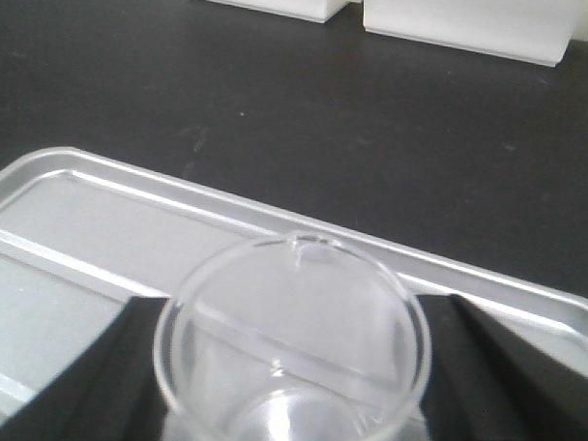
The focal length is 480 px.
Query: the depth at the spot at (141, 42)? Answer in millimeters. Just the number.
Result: 329
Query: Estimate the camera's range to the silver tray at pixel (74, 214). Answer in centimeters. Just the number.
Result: 19.1
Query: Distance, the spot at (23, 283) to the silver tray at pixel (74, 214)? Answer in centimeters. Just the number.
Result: 3.5
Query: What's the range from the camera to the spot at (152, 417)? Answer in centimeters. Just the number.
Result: 8.5
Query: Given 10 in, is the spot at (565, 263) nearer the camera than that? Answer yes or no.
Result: yes
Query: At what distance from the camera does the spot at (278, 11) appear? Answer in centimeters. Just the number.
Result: 34.2
